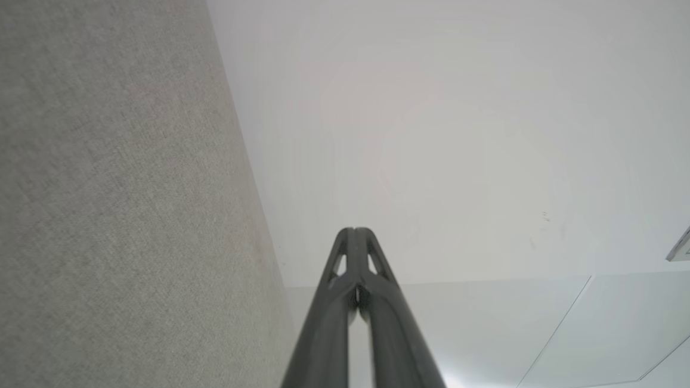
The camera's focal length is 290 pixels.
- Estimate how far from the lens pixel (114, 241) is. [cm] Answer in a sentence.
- It's about 18.1 cm away.
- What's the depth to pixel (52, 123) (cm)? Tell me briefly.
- 14.8 cm.
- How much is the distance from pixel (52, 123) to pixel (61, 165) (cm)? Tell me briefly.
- About 2.2 cm, straight-line.
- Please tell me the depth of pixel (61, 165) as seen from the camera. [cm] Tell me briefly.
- Approximately 15.2 cm.
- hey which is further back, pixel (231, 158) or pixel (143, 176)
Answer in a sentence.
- That would be pixel (231, 158).
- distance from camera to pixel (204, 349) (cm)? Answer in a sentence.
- I'd estimate 26.0 cm.
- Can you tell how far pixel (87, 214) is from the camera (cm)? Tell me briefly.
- Looks like 16.5 cm.
